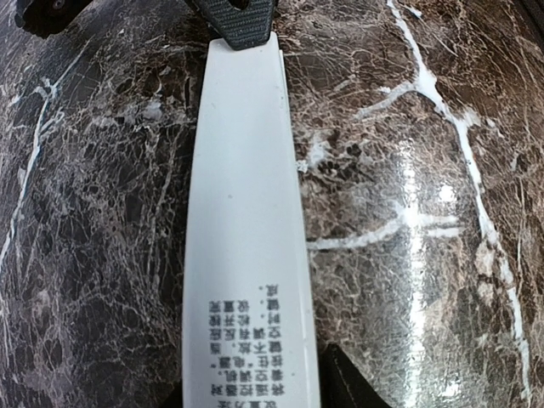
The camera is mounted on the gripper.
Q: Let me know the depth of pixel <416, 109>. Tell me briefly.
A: Depth: 4.5 in.
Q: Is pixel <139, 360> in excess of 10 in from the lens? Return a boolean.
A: False
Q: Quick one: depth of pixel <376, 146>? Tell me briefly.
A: Roughly 4.4 in.
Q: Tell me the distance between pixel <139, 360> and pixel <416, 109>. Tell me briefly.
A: roughly 6.4 in
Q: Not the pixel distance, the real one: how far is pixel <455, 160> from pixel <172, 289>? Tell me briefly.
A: Close to 5.1 in.
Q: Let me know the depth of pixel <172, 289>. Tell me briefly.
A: Around 4.2 in.
